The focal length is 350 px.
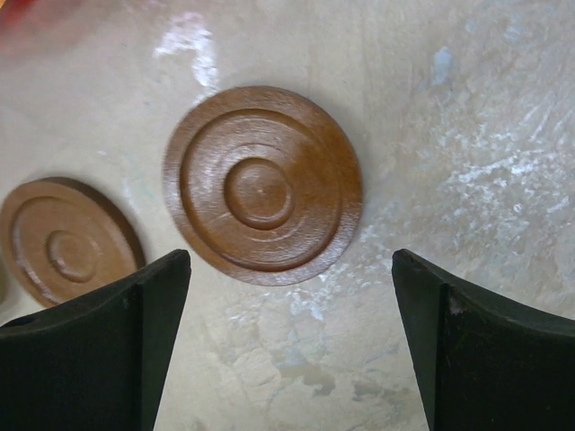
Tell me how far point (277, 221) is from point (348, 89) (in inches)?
3.05

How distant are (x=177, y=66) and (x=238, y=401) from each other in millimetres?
234

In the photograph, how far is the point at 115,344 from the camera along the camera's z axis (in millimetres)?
88

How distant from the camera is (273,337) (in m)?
0.234

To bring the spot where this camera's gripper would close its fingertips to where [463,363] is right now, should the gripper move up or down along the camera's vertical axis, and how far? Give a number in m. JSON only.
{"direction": "down", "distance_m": 0.021}

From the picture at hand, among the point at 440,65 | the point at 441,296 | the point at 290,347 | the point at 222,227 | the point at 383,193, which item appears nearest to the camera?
the point at 441,296

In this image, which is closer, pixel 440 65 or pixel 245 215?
pixel 440 65

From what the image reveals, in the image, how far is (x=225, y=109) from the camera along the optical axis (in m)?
0.176

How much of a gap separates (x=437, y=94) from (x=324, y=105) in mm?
53

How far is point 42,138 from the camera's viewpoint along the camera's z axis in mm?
220

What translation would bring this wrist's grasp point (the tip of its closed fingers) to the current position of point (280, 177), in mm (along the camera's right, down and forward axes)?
(-6, -38, 37)

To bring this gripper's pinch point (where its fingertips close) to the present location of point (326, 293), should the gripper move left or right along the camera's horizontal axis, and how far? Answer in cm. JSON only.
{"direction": "right", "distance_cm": 2.1}

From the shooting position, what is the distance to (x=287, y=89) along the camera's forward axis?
17.5 cm

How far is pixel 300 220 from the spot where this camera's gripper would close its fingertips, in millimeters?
44

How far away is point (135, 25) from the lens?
181 mm

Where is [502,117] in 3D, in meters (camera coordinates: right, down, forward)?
(0.095, -0.047, 0.158)

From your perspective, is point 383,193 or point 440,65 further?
point 383,193

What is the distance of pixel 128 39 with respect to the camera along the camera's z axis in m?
0.185

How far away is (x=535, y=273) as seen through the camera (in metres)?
0.179

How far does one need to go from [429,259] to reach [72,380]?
16.8 centimetres

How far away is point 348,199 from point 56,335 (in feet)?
0.458

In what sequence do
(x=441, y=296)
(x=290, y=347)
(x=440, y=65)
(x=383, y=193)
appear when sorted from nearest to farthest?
(x=441, y=296), (x=440, y=65), (x=383, y=193), (x=290, y=347)

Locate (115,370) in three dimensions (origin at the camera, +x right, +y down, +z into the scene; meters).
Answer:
(-0.045, 0.038, 0.088)

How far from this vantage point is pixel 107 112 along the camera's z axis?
203 mm

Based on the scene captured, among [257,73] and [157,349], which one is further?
[257,73]

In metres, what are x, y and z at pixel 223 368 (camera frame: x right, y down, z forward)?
(-0.051, 0.108, 0.256)

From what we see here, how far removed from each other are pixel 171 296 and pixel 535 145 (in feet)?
0.555
